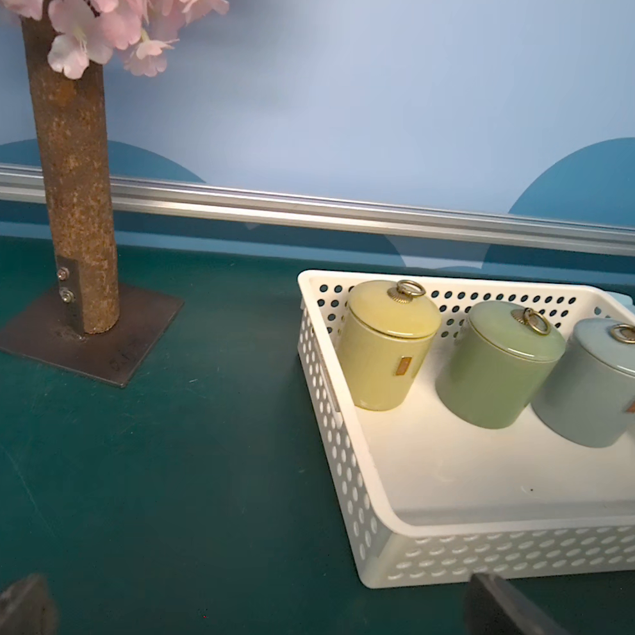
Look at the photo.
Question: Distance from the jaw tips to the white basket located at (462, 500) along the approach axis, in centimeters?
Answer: About 17.8 cm

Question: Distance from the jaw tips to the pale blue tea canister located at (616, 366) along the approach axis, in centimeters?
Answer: About 23.3 cm

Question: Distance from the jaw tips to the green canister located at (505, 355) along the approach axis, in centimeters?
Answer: About 23.9 cm

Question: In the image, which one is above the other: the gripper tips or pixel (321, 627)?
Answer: The gripper tips

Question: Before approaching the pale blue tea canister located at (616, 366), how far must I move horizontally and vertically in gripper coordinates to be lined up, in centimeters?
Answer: 28.3 cm to the right and 8.4 cm down

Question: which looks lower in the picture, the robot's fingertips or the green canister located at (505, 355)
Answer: The robot's fingertips

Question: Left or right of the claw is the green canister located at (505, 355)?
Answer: Right

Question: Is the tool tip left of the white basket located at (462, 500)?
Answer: Yes

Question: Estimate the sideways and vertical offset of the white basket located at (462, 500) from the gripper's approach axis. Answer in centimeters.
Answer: 15.5 cm to the right and 16.3 cm down

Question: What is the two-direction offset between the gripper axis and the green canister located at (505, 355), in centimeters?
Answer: 19.7 cm to the right and 7.9 cm down

